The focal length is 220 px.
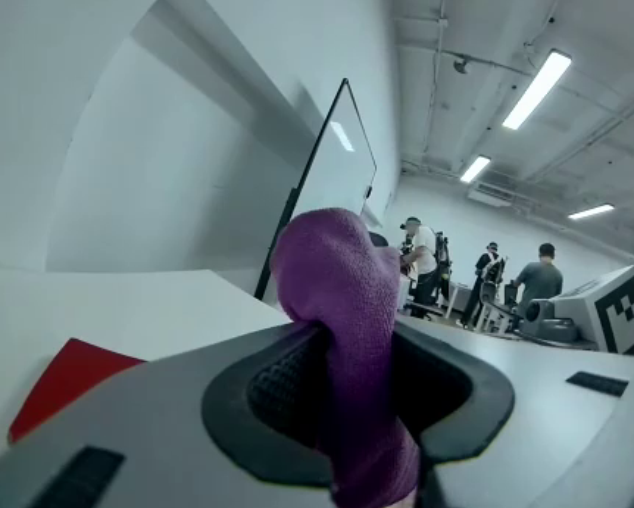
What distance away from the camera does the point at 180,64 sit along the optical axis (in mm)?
477

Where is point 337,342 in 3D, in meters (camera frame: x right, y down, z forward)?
(0.008, 0.037, 0.093)

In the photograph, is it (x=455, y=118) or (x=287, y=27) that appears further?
(x=455, y=118)

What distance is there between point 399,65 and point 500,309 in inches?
127.54

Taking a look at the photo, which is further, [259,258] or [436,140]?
[436,140]

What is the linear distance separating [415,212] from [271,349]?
15.859 ft

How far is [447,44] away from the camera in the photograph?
1.38 meters

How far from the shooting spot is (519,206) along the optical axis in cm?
350.0

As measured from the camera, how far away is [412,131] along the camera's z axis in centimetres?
320.0

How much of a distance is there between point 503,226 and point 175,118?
541.1 cm

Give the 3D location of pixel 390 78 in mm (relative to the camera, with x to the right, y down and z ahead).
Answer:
(732, -1806, 1773)

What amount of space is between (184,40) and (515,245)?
222.50 inches

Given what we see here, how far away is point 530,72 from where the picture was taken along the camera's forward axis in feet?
3.73

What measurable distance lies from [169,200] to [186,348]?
1.787 ft

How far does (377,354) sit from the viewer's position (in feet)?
0.29

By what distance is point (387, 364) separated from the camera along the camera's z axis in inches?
3.46

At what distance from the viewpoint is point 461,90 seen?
196.6 centimetres

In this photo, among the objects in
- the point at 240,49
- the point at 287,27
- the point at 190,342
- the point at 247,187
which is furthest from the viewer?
the point at 247,187

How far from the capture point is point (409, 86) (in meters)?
2.15

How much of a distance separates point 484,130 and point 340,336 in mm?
3996

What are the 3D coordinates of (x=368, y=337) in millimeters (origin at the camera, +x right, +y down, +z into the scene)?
(20, 35, 89)

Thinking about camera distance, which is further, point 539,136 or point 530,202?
point 530,202

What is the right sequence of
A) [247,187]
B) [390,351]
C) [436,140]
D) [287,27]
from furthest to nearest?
[436,140]
[247,187]
[287,27]
[390,351]
